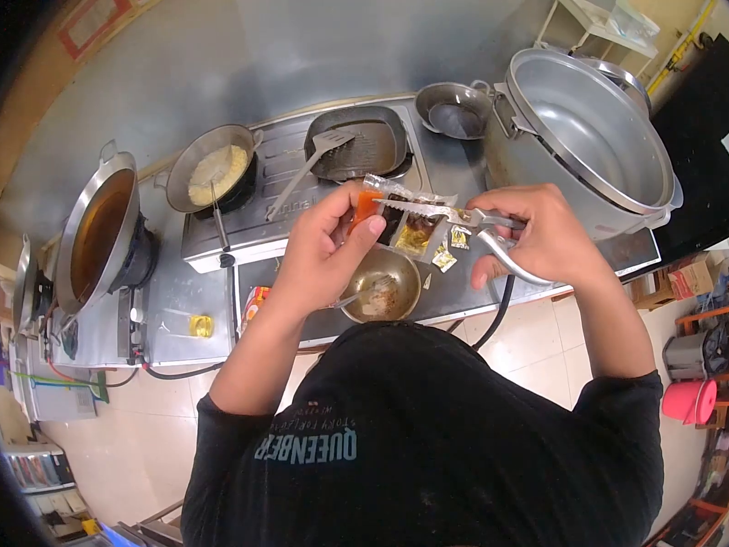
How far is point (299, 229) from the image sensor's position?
23.5 cm

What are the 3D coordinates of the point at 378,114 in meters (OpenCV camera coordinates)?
(0.028, -0.418, 0.656)

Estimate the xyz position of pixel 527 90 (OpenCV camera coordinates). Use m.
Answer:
(0.368, -0.435, 0.475)

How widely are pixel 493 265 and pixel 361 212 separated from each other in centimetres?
12.1

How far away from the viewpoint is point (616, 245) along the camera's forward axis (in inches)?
25.75

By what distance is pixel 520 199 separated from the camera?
0.680 feet

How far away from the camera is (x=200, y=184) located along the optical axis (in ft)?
2.131

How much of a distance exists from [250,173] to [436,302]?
605mm

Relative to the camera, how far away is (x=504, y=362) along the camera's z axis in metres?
1.549

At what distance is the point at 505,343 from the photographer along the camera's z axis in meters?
1.503

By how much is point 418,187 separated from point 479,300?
325mm

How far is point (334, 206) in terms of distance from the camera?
231mm

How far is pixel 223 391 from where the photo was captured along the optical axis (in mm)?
296

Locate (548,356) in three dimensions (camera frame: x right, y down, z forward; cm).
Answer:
(110.2, 51.3, 139.7)

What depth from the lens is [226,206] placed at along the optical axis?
0.687 meters
